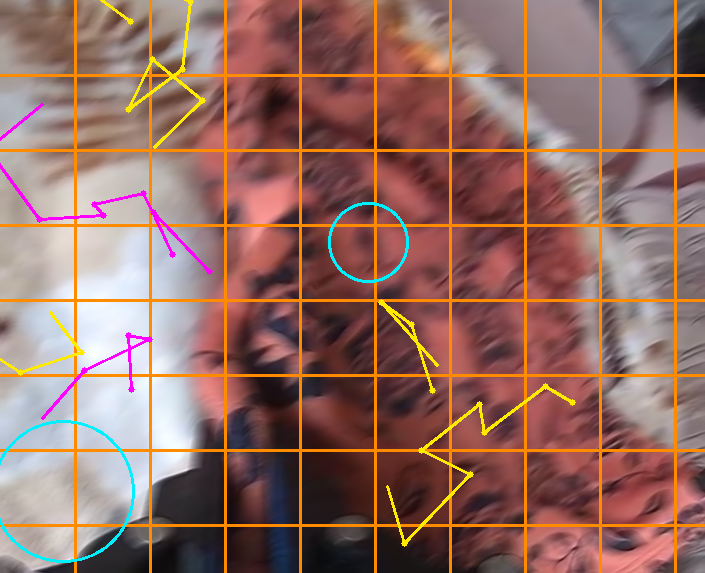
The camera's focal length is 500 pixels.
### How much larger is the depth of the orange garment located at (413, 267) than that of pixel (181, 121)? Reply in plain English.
The extra depth of the orange garment located at (413, 267) over pixel (181, 121) is 56 millimeters.

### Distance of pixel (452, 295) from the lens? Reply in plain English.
The distance between the lens and pixel (452, 295) is 307 millimeters.

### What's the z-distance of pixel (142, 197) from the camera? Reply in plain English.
The scene depth at pixel (142, 197) is 186 millimeters.

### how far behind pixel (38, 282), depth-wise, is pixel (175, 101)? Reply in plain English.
Relative to the camera, pixel (175, 101) is deeper than pixel (38, 282) by 81 millimeters.

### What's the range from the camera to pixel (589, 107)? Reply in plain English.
In this image, the depth of pixel (589, 107) is roughly 835 millimeters.

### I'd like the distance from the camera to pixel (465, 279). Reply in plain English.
Pixel (465, 279) is at a depth of 328 millimeters.

